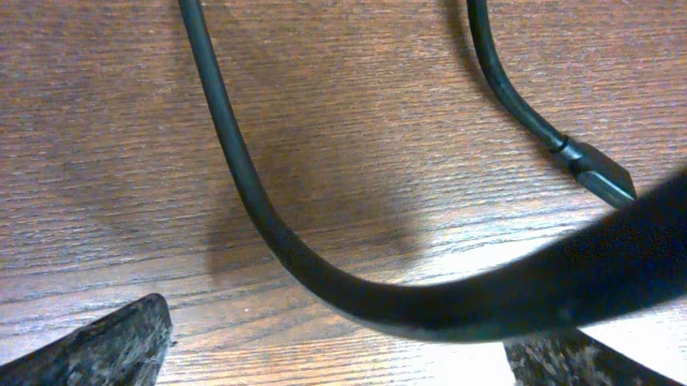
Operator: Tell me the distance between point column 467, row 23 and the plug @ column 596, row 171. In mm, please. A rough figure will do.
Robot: 67 millimetres
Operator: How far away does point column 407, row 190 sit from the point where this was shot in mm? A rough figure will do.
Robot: 119 millimetres
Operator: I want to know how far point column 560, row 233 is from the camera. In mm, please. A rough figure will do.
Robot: 126 millimetres
